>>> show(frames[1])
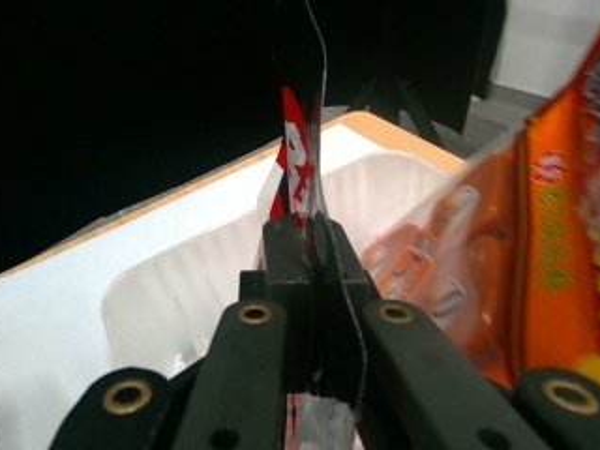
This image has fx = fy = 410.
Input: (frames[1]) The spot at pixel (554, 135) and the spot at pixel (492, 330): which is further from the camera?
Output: the spot at pixel (554, 135)
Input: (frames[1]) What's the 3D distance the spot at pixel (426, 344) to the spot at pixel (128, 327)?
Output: 22.1 centimetres
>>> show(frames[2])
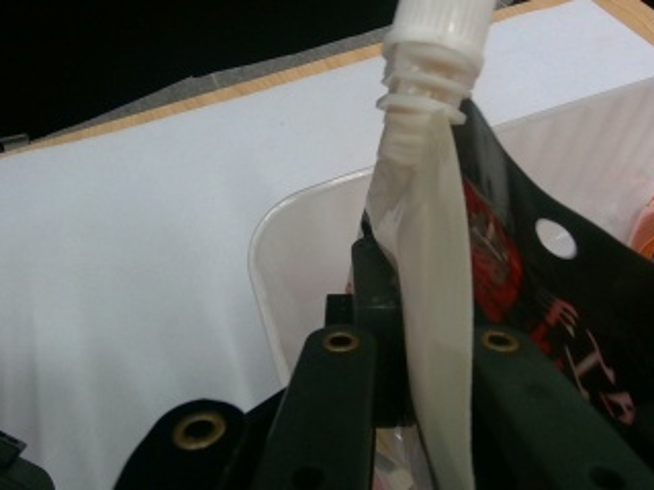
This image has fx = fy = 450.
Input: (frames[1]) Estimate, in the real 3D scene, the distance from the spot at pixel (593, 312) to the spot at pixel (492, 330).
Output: 3.4 centimetres
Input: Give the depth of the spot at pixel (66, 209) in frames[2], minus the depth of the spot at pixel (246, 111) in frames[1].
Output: -102.8 centimetres
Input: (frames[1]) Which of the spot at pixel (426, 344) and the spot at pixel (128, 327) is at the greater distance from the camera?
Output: the spot at pixel (128, 327)
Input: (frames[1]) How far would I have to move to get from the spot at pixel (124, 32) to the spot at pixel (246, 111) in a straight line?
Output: 44.8 centimetres
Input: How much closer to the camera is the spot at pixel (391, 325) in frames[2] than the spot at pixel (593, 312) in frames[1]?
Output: 5.0 centimetres
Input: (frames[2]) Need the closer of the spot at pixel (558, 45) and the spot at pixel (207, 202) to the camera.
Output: the spot at pixel (207, 202)
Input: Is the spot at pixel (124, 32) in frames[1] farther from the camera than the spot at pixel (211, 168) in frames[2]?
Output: yes
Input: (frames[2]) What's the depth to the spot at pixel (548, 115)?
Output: 16.1 centimetres
